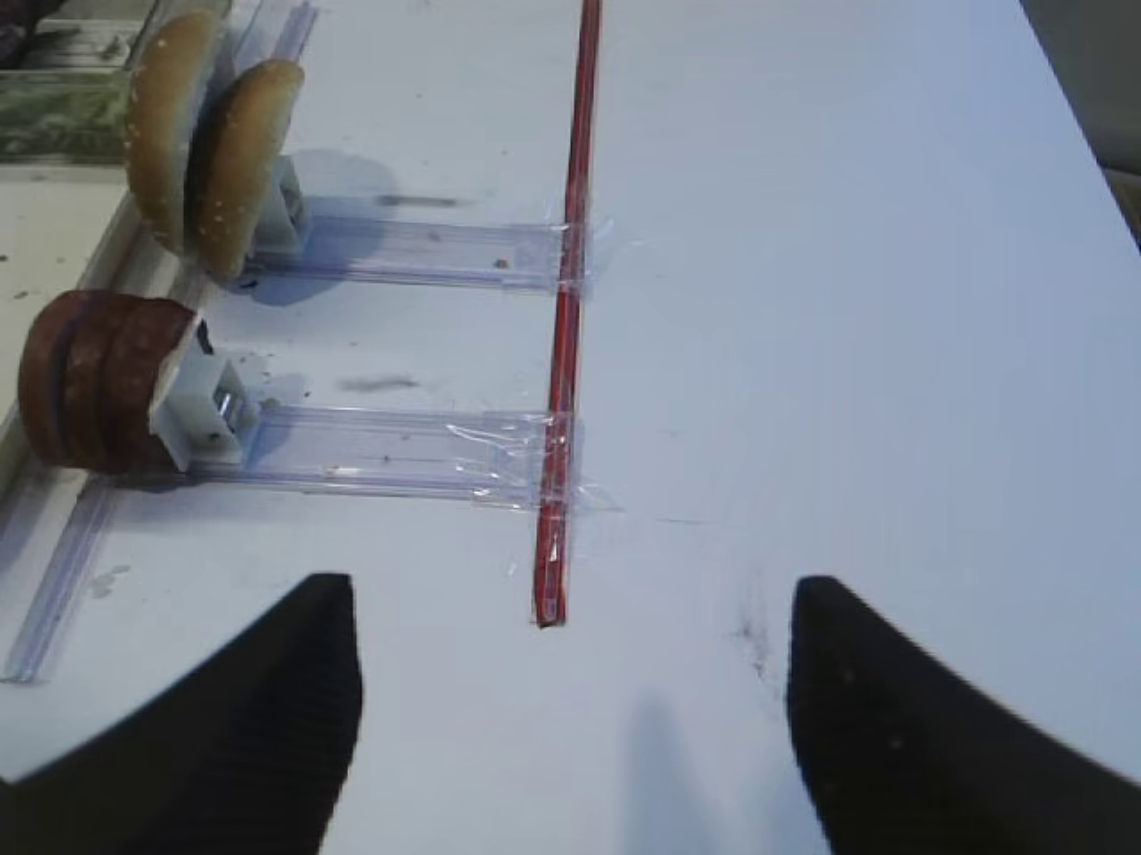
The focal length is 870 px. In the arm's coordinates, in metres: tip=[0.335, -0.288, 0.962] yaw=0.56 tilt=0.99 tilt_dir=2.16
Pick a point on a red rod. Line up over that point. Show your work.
Red rod: pixel (571, 303)
Going straight down, the gripper lands at: (595, 843)
Offset right in the picture ≈ -0.007 m
Offset up in the picture ≈ 0.215 m
Picture right, in the arm's axes = (cos(yaw), sin(yaw)) = (cos(0.56), sin(0.56)) = (0.847, 0.531)
Picture up, in the arm's axes = (-sin(yaw), cos(yaw)) = (-0.531, 0.847)
Move = offset right * picture right + offset up * picture up = -0.007 * (0.847, 0.531) + 0.215 * (-0.531, 0.847) = (-0.120, 0.178) m
Target = tip + move = (0.335, -0.288) + (-0.120, 0.178) = (0.215, -0.110) m
Distance to move = sqrt((-0.120)^2 + 0.178^2) = 0.215 m
Lined up to begin with (within 0.02 m)? 0.215 >= 0.02, so no
